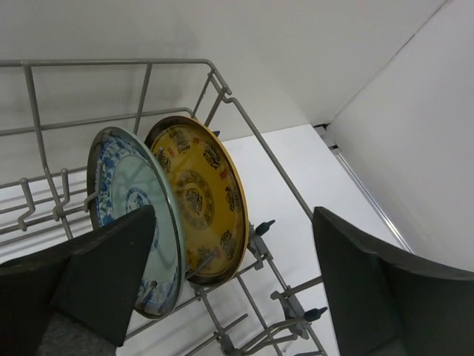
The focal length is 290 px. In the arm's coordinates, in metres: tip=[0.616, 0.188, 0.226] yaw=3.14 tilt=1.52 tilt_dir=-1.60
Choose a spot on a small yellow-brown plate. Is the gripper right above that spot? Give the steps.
Small yellow-brown plate: pixel (196, 163)
Going straight down, the gripper lands at: (170, 303)
Gap right in the image ≈ -0.011 m (as if seen from straight overhead; perspective puts the point's pixel right of the landing spot)
Gap up in the image ≈ 0.081 m
Image right, in the arm's axes = (cos(yaw), sin(yaw)) = (cos(3.14), sin(3.14)) = (-1.000, 0.002)
Image up, in the arm's axes = (-sin(yaw), cos(yaw)) = (-0.002, -1.000)
Move = gap right × image right + gap up × image up = -0.011 × (-1.000, 0.002) + 0.081 × (-0.002, -1.000) = (0.011, -0.081) m
Goal = tip + move = (0.616, 0.188) + (0.011, -0.081) = (0.627, 0.107) m
Length of the move = √(0.011² + (-0.081)²) = 0.082 m
Lined up (within 0.02 m)? 0.082 ≥ 0.02, so no
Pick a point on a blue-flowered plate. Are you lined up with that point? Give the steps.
Blue-flowered plate: pixel (129, 173)
Going straight down, the gripper lands at: (170, 303)
Gap right in the image ≈ -0.061 m
Gap up in the image ≈ 0.060 m
Image right, in the arm's axes = (cos(yaw), sin(yaw)) = (cos(3.14), sin(3.14)) = (-1.000, 0.002)
Image up, in the arm's axes = (-sin(yaw), cos(yaw)) = (-0.002, -1.000)
Move = gap right × image right + gap up × image up = -0.061 × (-1.000, 0.002) + 0.060 × (-0.002, -1.000) = (0.061, -0.060) m
Goal = tip + move = (0.616, 0.188) + (0.061, -0.060) = (0.677, 0.128) m
Length of the move = √(0.061² + (-0.060)²) = 0.086 m
Lined up (within 0.02 m)? 0.086 ≥ 0.02, so no
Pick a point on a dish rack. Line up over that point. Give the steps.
Dish rack: pixel (297, 322)
Going straight down, the gripper lands at: (170, 303)
Gap right in the image ≈ 0.106 m
Gap up in the image ≈ -0.023 m
Image right, in the arm's axes = (cos(yaw), sin(yaw)) = (cos(3.14), sin(3.14)) = (-1.000, 0.002)
Image up, in the arm's axes = (-sin(yaw), cos(yaw)) = (-0.002, -1.000)
Move = gap right × image right + gap up × image up = 0.106 × (-1.000, 0.002) + (-0.023) × (-0.002, -1.000) = (-0.106, 0.023) m
Goal = tip + move = (0.616, 0.188) + (-0.106, 0.023) = (0.510, 0.211) m
Length of the move = √((-0.106)² + 0.023²) = 0.108 m
Lined up to begin with (within 0.02 m)? 0.108 ≥ 0.02, so no
